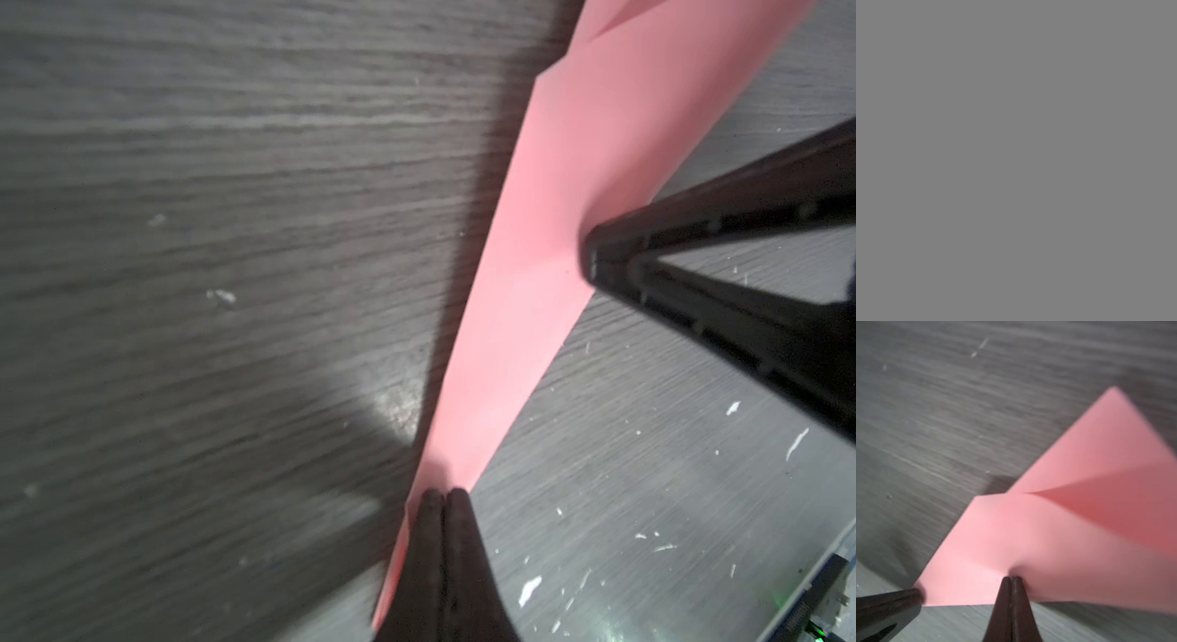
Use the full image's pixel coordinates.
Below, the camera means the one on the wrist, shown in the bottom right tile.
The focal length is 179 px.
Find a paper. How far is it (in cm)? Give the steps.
Pixel: (1089, 543)
Opposite edges: (1100, 604), (1113, 388)
Span in the image = sqrt((1113 - 1100)^2 + (604 - 388)^2) = 216 px
Real span ≈ 8.2 cm
Depth = focal length * real span / span in the image = 179 * 8.2 / 216 = 6.8 cm
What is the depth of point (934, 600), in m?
0.13
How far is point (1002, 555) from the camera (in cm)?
9.2
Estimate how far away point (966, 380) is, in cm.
7.8
